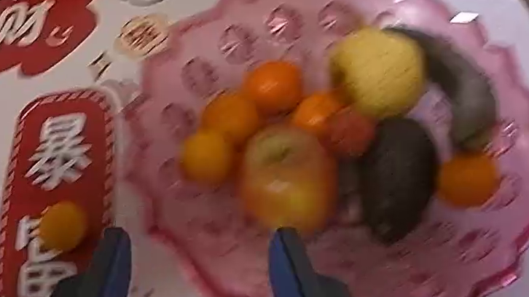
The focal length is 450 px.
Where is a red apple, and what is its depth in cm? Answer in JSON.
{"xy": [288, 172], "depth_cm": 24.2}
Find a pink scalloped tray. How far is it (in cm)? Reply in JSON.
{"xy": [425, 281], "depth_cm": 21.0}
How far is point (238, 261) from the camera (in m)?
0.23
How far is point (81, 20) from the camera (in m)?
0.45
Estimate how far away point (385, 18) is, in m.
0.33
